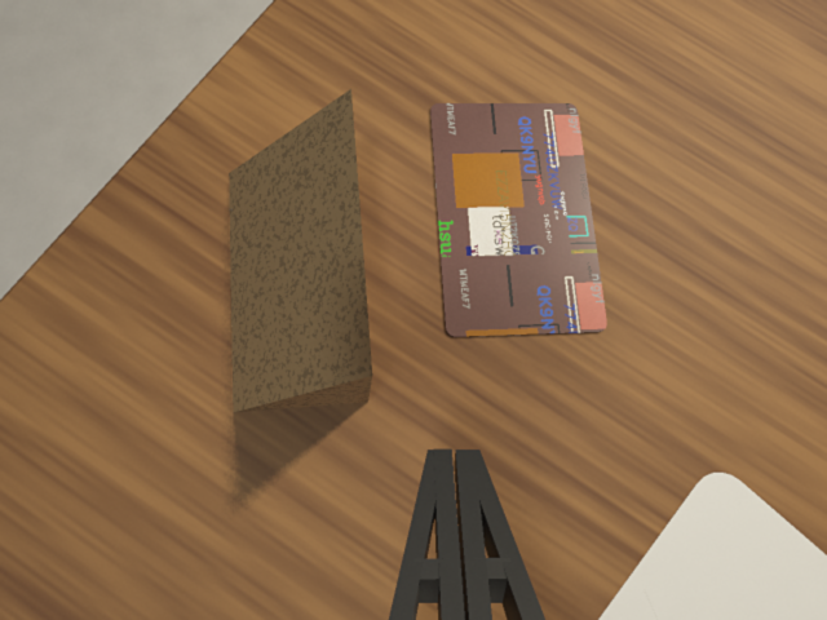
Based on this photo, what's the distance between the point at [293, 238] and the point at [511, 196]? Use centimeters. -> About 8.0 cm.
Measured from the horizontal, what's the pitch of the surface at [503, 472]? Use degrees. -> About 0 deg.
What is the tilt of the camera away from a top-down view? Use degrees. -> About 17 deg.
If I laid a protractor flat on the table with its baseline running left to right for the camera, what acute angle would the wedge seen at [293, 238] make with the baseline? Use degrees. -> About 85 deg.
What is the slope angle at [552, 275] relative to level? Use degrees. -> About 0 deg.
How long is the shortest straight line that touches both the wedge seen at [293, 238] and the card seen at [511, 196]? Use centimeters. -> About 2.7 cm.
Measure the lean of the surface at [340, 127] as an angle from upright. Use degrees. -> About 42 deg.
